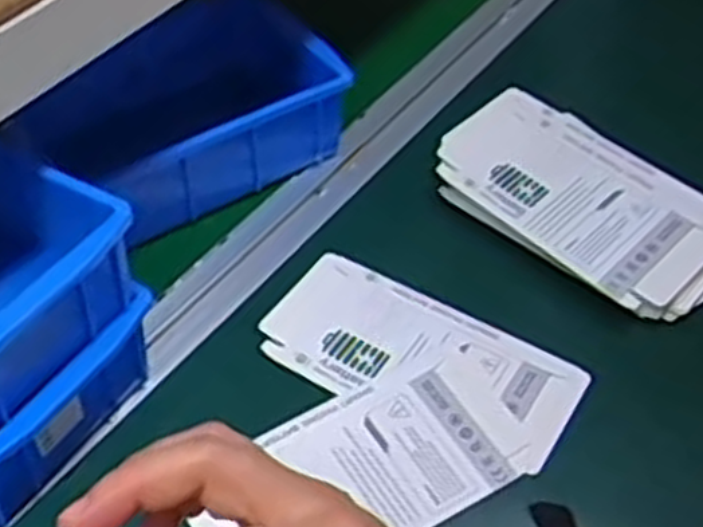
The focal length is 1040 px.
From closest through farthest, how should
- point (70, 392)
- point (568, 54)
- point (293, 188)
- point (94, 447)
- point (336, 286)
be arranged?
point (70, 392)
point (94, 447)
point (336, 286)
point (293, 188)
point (568, 54)

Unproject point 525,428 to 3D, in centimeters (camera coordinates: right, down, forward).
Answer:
(9.0, 8.6, 53.4)

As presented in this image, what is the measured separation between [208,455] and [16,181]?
0.784ft

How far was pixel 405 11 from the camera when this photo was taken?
1.074 meters

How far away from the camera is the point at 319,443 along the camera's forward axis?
526 millimetres

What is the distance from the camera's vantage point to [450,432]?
533 millimetres

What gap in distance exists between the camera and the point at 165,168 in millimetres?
609

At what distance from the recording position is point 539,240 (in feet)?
1.986

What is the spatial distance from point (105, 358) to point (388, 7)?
668 mm

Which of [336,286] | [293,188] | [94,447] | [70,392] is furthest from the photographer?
[293,188]

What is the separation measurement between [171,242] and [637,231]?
0.279 meters

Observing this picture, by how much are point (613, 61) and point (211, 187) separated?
0.511 m

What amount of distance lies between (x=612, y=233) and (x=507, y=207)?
0.212ft

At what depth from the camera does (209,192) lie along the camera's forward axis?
0.638 meters

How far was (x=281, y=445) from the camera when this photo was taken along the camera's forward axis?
1.721 feet

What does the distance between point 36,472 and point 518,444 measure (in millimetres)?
238

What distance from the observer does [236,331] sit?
0.574 metres

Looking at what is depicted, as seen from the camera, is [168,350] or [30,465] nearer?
[30,465]

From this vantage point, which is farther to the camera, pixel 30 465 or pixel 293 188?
pixel 293 188

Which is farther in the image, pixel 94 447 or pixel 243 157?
pixel 243 157

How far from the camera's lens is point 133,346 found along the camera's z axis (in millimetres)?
538

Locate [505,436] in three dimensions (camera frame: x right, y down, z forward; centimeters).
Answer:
(7.9, 8.9, 53.1)

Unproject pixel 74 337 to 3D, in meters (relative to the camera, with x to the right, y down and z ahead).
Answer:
(-0.129, 0.034, 0.486)
